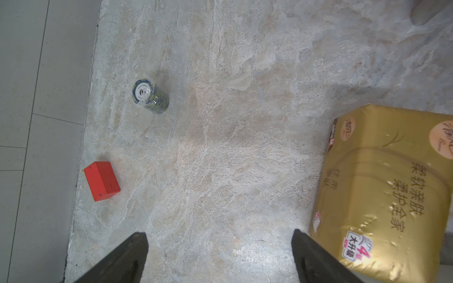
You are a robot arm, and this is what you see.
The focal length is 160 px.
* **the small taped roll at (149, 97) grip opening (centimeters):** 3.6
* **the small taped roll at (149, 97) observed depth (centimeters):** 23.4
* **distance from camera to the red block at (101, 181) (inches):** 10.3
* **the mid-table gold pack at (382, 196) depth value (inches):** 5.7
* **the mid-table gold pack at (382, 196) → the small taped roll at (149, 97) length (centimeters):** 29.0
